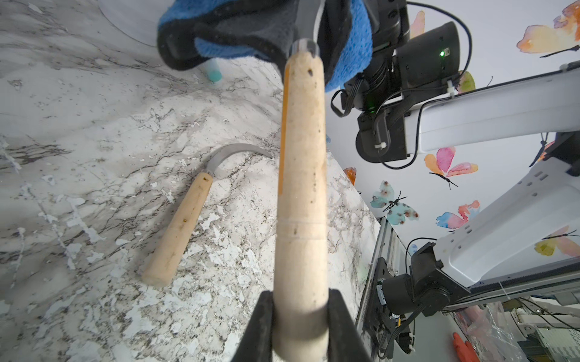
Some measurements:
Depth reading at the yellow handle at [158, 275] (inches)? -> 6.7
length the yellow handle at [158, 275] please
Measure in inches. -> 4.9
